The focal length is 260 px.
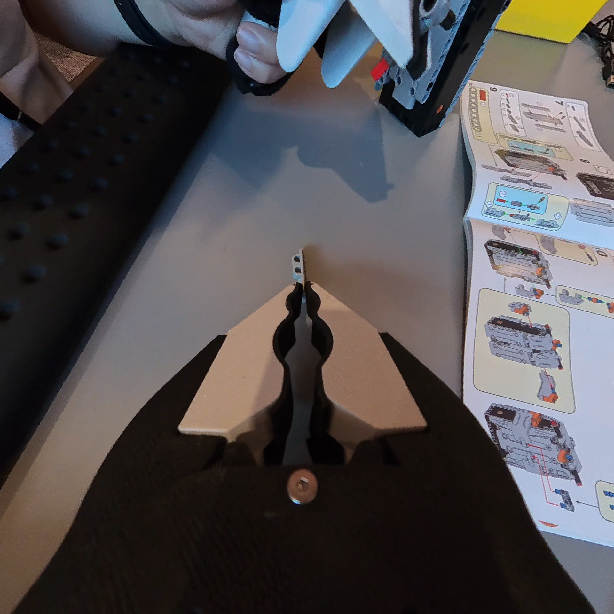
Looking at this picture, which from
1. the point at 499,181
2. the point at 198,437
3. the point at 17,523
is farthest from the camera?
the point at 499,181

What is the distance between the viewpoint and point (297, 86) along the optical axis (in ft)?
0.793

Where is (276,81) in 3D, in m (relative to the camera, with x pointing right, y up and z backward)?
(-0.022, 0.164, -0.187)

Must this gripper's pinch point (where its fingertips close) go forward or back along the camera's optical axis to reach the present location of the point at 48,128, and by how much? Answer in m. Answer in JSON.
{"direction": "forward", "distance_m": 0.023}

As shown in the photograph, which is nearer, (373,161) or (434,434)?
(434,434)

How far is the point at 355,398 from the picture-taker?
0.236 ft

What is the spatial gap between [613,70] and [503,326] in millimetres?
343

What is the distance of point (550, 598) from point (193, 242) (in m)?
0.199

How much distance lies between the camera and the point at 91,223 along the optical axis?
151mm

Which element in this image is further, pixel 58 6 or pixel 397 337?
pixel 58 6

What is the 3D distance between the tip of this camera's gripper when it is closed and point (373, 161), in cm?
13.6

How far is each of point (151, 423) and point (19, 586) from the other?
0.128 meters

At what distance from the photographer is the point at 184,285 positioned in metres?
0.163

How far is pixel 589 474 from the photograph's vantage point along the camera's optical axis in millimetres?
137

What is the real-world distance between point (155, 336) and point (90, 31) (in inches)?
10.33

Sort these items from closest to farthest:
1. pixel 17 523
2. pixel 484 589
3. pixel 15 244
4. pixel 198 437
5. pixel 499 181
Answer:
pixel 484 589, pixel 198 437, pixel 17 523, pixel 15 244, pixel 499 181

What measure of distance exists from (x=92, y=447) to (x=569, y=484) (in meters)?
0.245

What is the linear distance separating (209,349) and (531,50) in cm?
46.3

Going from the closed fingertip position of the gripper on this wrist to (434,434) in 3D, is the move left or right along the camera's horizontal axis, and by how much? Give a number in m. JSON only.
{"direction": "right", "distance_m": 0.033}

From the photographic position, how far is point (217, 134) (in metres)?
0.213

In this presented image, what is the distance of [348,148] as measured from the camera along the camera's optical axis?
0.217 m

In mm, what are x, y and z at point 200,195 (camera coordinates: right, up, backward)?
(-79, 82, -190)

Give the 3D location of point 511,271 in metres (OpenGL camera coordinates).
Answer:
(0.137, 0.024, -0.172)

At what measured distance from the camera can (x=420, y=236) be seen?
0.189m

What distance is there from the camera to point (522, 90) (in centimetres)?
26.1

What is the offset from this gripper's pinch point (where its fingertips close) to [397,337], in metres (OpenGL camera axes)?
(0.058, -0.032, -0.007)

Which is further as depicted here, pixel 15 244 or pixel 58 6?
pixel 58 6
